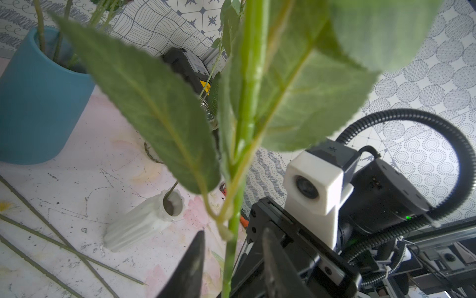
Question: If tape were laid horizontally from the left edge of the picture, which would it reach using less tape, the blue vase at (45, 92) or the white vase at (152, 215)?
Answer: the blue vase

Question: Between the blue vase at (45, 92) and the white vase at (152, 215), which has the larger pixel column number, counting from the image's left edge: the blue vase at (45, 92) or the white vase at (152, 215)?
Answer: the white vase

